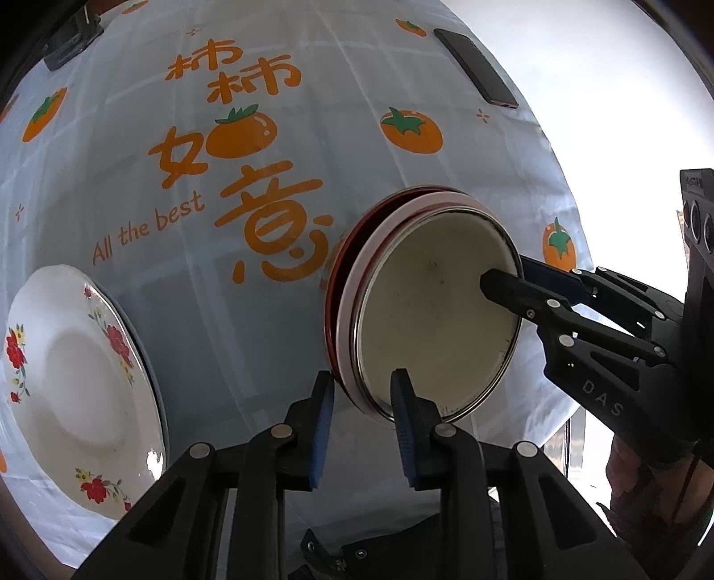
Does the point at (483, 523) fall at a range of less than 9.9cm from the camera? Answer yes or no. yes
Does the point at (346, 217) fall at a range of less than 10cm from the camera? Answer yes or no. no
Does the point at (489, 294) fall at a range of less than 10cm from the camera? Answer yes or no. no
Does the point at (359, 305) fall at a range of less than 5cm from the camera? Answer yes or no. no
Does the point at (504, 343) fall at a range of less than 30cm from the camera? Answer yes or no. yes
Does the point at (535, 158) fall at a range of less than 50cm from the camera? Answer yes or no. yes
